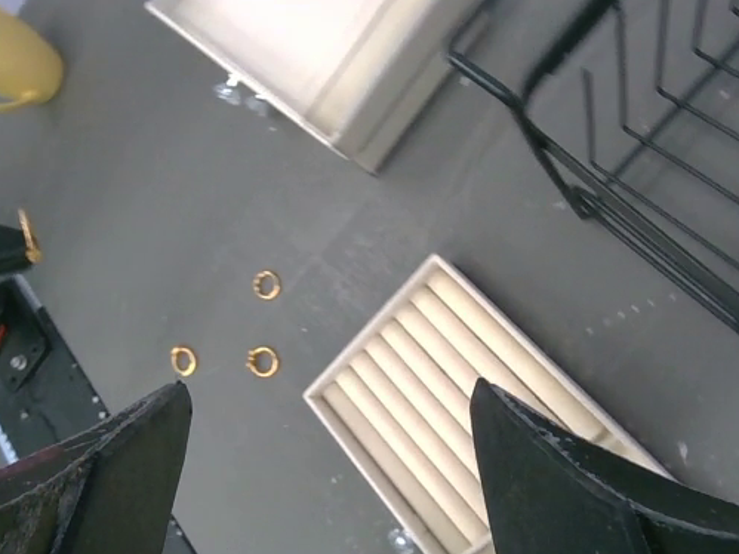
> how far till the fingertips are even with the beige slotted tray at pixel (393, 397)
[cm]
12.6 cm.
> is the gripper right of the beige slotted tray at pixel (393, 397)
No.
